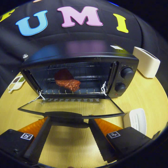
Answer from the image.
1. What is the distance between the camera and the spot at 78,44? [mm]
253 millimetres
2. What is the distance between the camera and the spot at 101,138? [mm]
71 millimetres
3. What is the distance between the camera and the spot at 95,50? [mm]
186 millimetres
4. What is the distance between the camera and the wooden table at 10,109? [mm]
245 millimetres
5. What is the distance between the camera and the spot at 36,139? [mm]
51 millimetres
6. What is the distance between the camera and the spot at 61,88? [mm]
312 millimetres
